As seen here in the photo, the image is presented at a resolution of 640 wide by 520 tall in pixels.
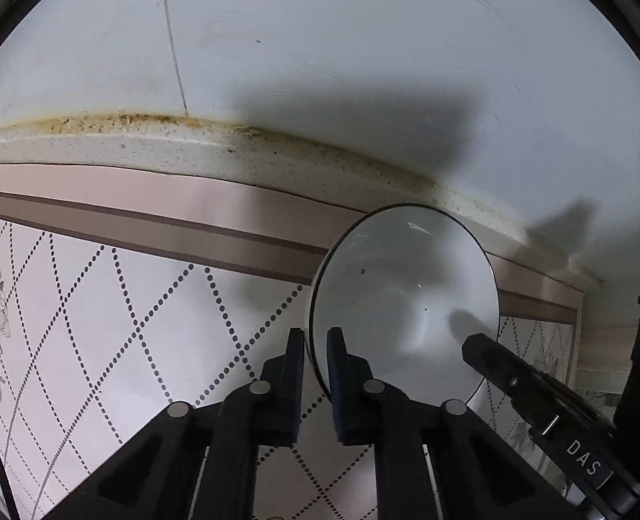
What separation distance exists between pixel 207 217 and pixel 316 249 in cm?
7.0

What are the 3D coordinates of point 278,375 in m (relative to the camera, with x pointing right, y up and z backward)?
(-0.014, -0.040, -0.085)

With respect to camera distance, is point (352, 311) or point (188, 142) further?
point (352, 311)

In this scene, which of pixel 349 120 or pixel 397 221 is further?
pixel 397 221

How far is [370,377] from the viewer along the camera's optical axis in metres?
0.08

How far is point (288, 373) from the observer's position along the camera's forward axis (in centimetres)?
8.5

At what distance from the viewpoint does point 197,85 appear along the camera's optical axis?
9.1cm

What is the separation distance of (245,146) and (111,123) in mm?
86

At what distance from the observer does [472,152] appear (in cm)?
11.1

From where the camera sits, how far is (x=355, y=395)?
0.07m

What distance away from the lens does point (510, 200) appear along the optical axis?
0.464 ft

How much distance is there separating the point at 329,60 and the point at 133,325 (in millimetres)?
168

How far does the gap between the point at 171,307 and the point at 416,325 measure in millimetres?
154

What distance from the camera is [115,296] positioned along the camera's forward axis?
12.7 cm

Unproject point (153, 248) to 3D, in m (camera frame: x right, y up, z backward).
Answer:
(-0.100, 0.007, -0.138)

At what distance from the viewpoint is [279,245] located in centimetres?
15.9

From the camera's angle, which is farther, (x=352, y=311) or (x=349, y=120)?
(x=352, y=311)

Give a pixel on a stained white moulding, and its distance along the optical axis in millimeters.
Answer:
[225, 145], 121 millimeters
